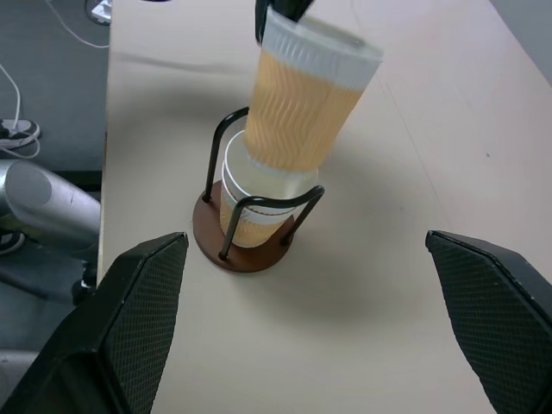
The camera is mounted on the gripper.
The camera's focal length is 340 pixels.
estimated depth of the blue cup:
no blue cup in this image
